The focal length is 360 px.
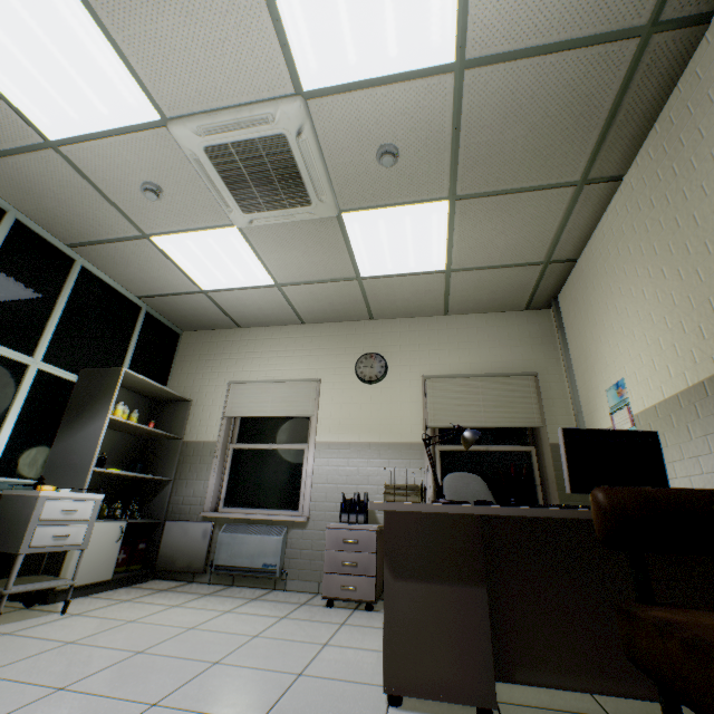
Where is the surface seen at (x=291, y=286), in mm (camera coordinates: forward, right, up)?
(4324, -791, 858)

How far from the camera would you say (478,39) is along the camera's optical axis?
2.02 meters

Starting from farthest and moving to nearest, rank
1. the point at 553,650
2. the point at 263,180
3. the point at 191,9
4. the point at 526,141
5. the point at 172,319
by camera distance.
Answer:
the point at 172,319
the point at 263,180
the point at 526,141
the point at 191,9
the point at 553,650

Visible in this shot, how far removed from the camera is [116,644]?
7.29ft

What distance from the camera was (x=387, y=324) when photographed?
4.96m

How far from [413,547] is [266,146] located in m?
2.79

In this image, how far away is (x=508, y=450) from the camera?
13.5ft

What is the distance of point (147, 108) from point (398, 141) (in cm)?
175

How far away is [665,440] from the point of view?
7.95ft

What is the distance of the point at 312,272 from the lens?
4.06 m

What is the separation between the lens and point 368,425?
14.6 ft

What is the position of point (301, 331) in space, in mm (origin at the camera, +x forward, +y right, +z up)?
(5180, -801, 364)

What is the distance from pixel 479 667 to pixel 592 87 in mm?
3271

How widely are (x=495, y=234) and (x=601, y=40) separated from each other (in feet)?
5.00

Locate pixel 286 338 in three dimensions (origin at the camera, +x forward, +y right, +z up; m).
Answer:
(5.19, -1.03, 0.27)

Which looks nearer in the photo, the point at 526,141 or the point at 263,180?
the point at 526,141

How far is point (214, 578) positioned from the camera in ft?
13.3

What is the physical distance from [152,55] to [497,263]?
3283 mm

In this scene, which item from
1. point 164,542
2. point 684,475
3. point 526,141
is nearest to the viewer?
point 684,475

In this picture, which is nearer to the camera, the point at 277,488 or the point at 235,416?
the point at 277,488

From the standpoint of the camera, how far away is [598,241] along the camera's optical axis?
3236 mm

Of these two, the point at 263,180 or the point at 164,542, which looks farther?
the point at 164,542

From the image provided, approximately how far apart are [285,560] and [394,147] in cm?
421
